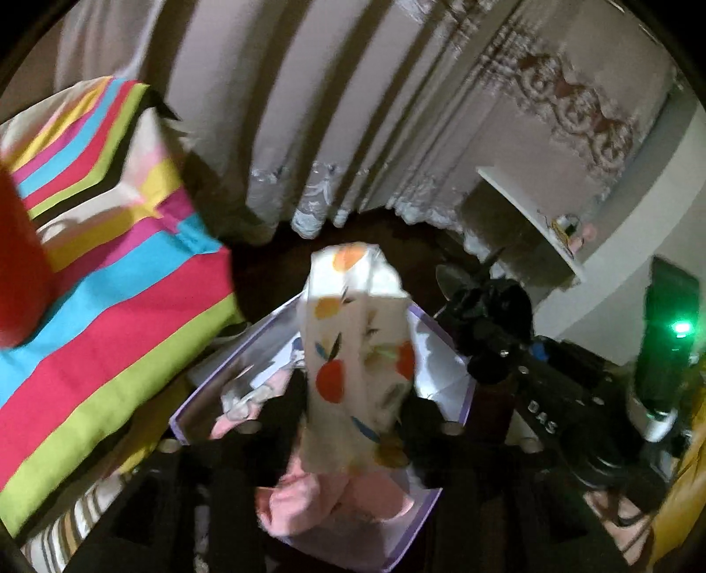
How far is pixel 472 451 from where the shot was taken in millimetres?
67

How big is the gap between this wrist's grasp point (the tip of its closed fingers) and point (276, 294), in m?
0.941

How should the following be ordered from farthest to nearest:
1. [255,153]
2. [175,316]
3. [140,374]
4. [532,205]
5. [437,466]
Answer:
[532,205], [255,153], [175,316], [140,374], [437,466]

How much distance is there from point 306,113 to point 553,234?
3.450 feet

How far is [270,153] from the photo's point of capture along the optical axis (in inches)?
27.15

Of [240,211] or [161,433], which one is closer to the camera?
[161,433]

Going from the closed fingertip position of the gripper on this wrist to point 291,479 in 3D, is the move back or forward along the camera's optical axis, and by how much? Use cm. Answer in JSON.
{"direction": "forward", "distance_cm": 5.6}

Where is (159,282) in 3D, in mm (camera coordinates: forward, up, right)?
(243, 22, -205)

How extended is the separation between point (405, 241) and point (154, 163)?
1.555 metres

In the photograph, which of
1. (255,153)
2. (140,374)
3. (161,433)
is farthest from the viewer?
(255,153)

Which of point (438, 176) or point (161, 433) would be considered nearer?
point (161, 433)

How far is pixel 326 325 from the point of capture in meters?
0.117

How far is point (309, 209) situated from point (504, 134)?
113.5 centimetres

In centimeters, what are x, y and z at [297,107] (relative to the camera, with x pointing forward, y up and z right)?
(58.0, 52.1, -13.6)

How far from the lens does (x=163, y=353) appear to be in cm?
21.0

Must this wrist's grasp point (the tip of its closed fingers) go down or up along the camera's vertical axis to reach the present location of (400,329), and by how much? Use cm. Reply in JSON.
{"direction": "up", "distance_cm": 2.4}

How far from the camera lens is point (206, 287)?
0.871 ft

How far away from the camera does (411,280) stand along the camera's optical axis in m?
1.470

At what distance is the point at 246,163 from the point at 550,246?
5.316 feet

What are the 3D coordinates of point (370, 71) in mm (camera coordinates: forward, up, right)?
(604, 705, 67)

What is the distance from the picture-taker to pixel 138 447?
0.207 meters

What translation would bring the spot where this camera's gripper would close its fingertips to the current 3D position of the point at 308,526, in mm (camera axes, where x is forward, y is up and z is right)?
(33, -147, -32)

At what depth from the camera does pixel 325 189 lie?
3.188ft

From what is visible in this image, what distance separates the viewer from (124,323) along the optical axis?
0.658 feet

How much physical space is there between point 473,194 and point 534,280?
0.639m

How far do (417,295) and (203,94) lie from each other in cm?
129.3
